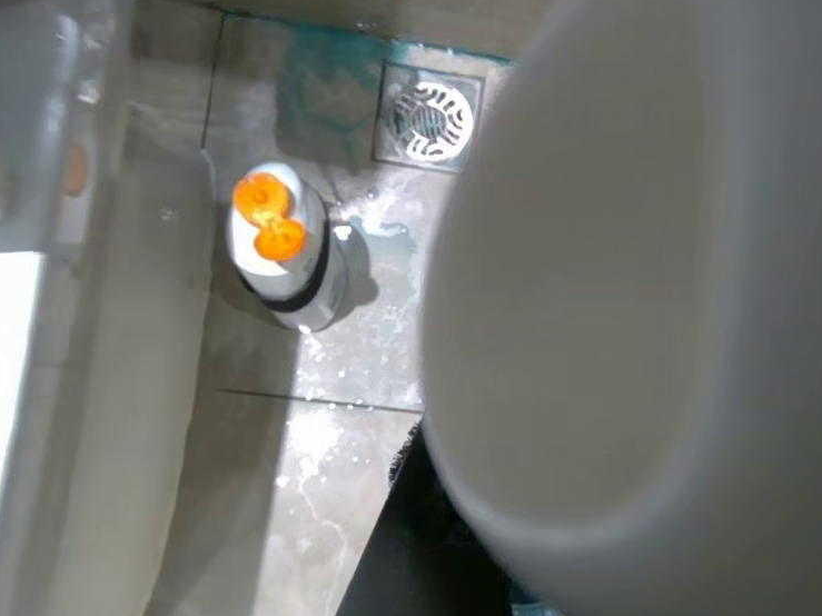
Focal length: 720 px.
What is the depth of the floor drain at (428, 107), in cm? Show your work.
Real span ~ 10.4 cm
Opposite edges: (420, 167), (434, 71)
Span in pixels = sqrt((434 - 420)**2 + (167 - 71)**2) = 97 px
Distance from the camera = focal length * real span / span in pixels = 720 * 10.4 / 97 = 77.2 cm
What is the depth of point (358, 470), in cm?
69.1
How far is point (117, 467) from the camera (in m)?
0.544
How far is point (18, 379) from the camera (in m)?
0.262
